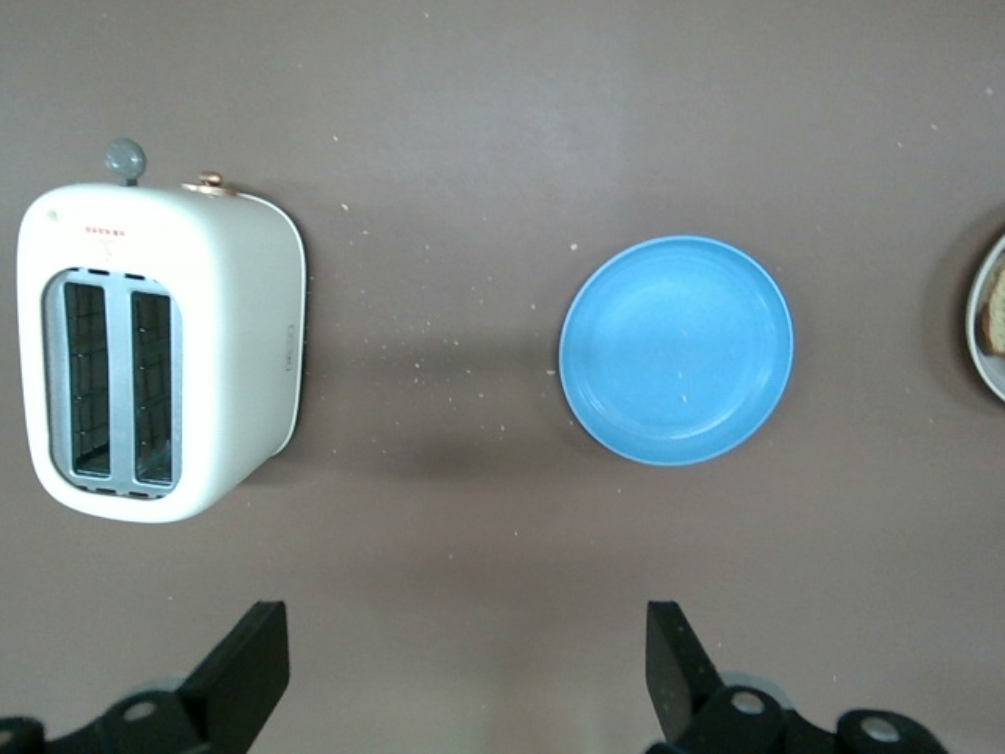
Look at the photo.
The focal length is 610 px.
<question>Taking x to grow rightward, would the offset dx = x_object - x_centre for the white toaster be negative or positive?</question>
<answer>negative</answer>
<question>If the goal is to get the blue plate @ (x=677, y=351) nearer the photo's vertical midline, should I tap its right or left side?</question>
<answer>right</answer>
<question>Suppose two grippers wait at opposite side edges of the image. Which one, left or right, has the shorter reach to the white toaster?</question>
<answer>left</answer>
